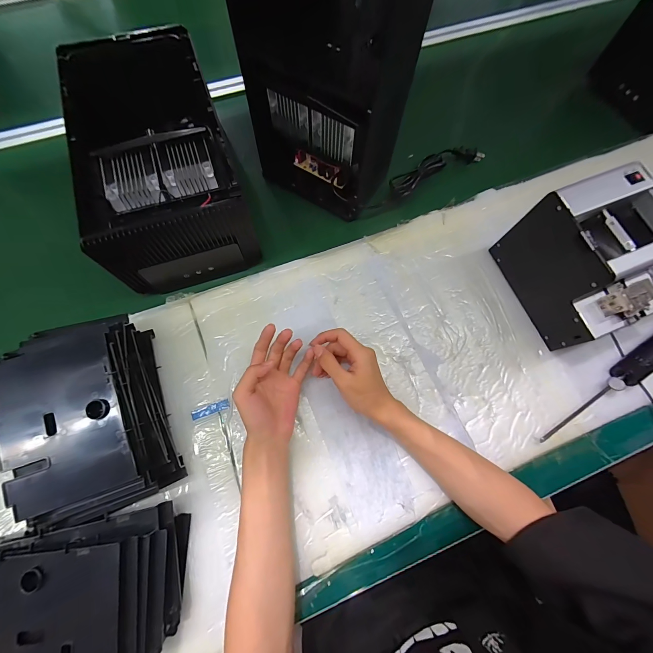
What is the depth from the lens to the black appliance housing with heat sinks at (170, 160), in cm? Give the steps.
Edge pixels: (110, 36), (182, 288)
True size across the line of sight: about 39.2 cm
Apparent size = sqrt((182 - 110)^2 + (288 - 36)^2) = 262 px
Focal length: about 300 px
Depth = focal length * true size / apparent size = 300 * 39.2 / 262 = 44.9 cm
